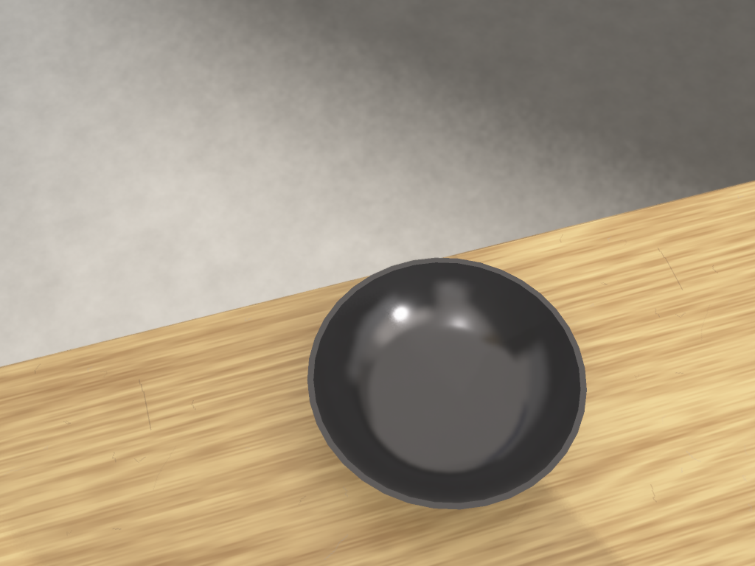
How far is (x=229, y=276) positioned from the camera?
1652 mm

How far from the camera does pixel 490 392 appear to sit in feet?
1.662

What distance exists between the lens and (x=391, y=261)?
1.670 meters

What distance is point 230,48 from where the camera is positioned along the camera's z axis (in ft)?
6.335

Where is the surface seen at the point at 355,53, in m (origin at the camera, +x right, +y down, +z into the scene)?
(-0.043, -0.451, 1.926)

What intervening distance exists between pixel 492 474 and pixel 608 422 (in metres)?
0.072

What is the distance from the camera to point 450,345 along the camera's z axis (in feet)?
1.709

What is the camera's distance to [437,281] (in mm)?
516

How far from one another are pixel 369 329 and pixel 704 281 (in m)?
0.192

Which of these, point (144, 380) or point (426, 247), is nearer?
point (144, 380)

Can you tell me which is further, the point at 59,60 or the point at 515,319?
the point at 59,60

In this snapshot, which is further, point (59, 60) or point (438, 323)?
point (59, 60)

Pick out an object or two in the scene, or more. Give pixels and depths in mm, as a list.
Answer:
- bowl [447,383]: 509 mm

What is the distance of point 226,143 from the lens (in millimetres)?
1804

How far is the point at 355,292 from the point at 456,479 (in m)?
0.106

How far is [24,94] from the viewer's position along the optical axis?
186.3cm

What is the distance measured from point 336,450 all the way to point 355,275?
1.204 meters

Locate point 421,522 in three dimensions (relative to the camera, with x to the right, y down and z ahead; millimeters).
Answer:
(21, 116, 474)
